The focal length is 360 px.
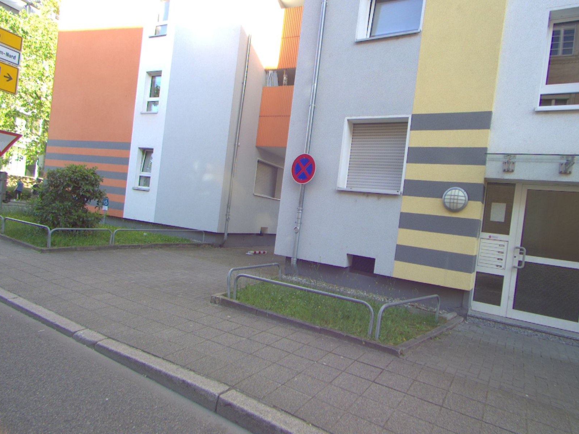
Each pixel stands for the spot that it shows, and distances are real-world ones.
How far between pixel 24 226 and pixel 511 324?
38.2 feet

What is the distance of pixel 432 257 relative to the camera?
19.2 feet

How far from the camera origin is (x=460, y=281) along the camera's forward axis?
18.4 feet

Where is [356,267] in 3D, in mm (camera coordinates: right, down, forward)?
(1323, 952, 6931)

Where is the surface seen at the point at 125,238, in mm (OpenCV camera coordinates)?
(-4606, 597, 10258)

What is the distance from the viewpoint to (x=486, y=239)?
5826 mm

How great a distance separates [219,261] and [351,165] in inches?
173

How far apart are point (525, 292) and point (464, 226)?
136 centimetres

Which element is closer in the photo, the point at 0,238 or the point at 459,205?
the point at 459,205

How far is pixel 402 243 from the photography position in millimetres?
6184

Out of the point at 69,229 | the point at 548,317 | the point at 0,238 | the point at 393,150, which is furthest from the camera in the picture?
the point at 0,238

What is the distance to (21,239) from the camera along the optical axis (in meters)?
8.99

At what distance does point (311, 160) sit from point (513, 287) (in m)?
4.13

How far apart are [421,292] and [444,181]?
1.88 meters

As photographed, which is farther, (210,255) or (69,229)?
(210,255)

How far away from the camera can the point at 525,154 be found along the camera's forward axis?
15.1 feet

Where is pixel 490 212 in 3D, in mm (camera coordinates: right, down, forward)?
(3380, -77, 5854)

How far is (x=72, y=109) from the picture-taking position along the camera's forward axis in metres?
15.9

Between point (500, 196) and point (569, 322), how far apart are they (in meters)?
2.09

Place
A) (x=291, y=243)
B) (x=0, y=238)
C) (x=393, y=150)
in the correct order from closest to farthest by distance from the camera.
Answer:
(x=393, y=150), (x=291, y=243), (x=0, y=238)

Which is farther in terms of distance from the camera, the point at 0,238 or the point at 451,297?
the point at 0,238

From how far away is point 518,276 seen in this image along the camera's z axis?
555cm

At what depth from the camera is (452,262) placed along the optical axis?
5.70m
